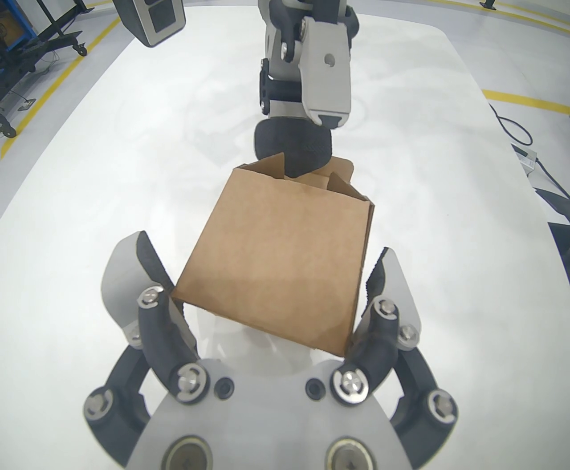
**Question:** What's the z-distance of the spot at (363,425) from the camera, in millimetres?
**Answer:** The camera is 51mm from the spot at (363,425).

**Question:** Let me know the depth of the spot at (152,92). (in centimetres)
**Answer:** Somewhere near 29.0cm.

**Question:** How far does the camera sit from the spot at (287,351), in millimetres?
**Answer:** Looks like 157mm.

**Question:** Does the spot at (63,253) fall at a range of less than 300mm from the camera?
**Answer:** yes

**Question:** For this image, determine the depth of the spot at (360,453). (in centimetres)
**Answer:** 4.5cm.

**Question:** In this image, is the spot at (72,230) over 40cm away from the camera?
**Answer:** no

